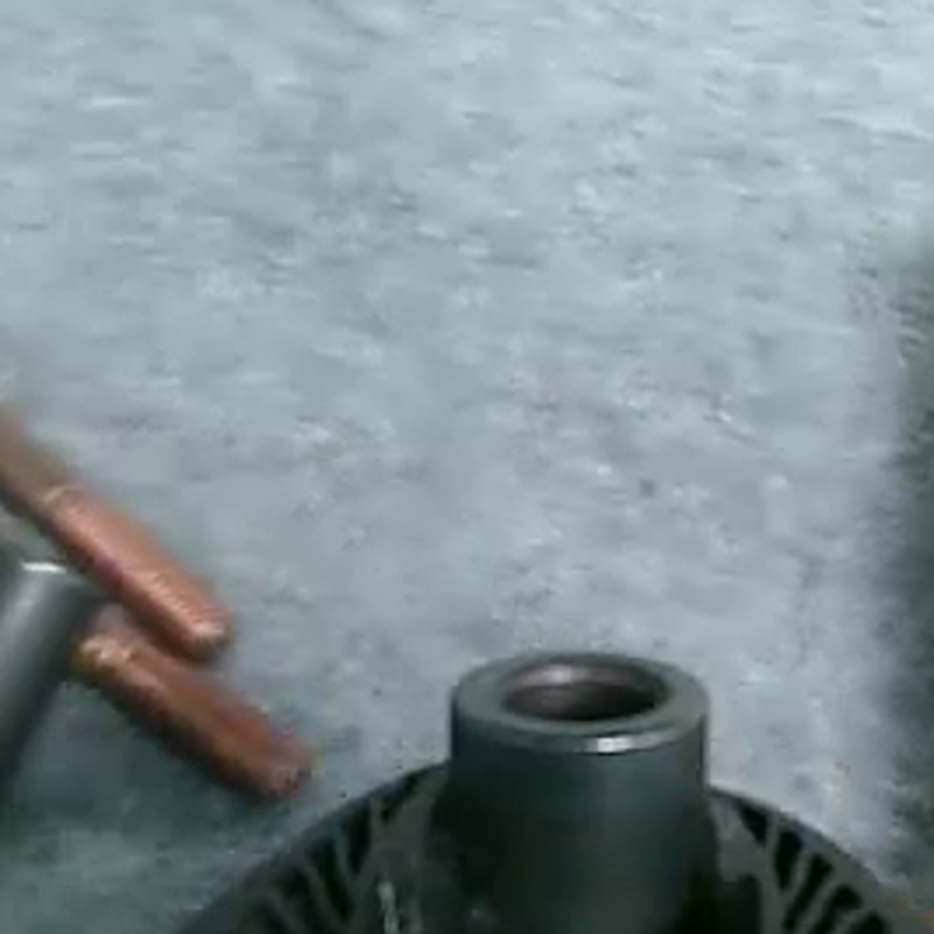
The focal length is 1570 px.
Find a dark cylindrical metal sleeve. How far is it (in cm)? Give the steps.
Pixel: (575, 806)
Edge pixels: (459, 928), (697, 911)
Size in pixels = sqrt((697 - 459)^2 + (928 - 911)^2) = 239 px
Real size: about 1.7 cm
Depth = focal length * real size / size in pixels = 1570 * 1.7 / 239 = 11.2 cm
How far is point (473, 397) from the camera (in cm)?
24.8
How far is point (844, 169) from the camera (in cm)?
30.4
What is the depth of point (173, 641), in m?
0.206
